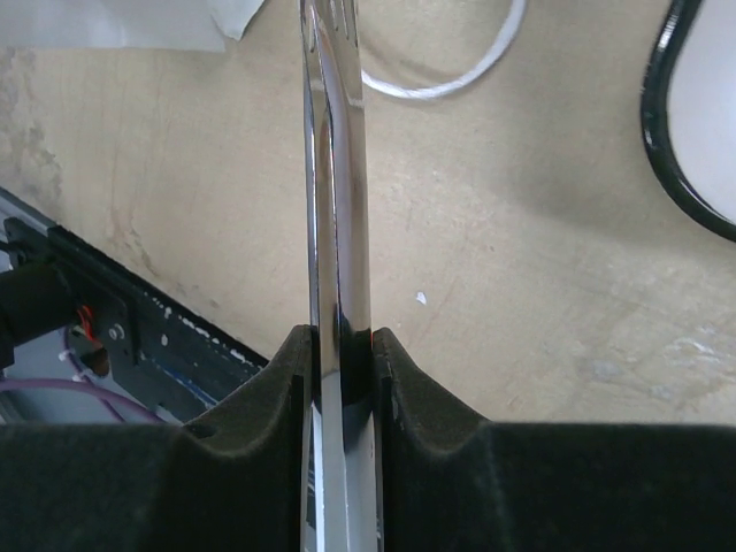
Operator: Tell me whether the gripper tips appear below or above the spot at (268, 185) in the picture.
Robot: below
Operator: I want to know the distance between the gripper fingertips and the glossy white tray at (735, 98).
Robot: 13.0cm
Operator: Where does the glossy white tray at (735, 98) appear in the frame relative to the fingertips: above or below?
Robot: above
